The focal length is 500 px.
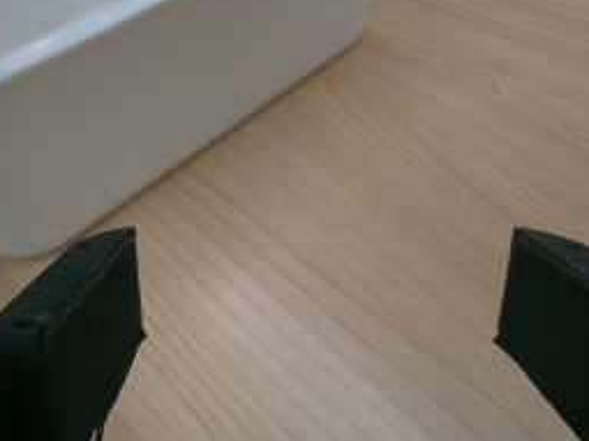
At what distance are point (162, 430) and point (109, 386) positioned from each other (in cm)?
11.2

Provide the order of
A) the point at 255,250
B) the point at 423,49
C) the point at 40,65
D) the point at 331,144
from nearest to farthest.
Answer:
the point at 40,65 → the point at 255,250 → the point at 331,144 → the point at 423,49

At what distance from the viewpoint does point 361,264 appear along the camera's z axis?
21.9cm

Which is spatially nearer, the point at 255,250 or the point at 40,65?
the point at 40,65

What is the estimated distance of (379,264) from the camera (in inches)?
8.58

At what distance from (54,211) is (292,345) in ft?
0.397

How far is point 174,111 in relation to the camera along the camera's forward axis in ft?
0.768

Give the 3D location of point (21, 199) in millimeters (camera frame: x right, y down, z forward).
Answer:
(-114, -9, 205)

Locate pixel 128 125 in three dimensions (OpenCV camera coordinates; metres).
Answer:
(-0.074, -0.042, 0.220)

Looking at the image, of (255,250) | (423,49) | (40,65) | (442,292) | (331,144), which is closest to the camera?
(40,65)

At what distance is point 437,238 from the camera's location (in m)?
0.223

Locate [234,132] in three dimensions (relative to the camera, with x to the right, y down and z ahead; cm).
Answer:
(-3.4, -4.9, 27.8)

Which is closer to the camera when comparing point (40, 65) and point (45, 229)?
point (40, 65)

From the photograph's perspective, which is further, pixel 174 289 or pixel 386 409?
pixel 174 289

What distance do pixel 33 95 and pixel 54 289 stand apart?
0.133 m

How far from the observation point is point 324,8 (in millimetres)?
267

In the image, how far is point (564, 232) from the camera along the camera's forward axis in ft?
0.722

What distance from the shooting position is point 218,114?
259 millimetres

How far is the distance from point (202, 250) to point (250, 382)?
6.8 cm

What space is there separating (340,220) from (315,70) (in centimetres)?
11.3

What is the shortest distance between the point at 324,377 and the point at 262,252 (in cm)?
6.4

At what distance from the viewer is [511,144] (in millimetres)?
254

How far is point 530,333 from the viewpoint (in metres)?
0.092
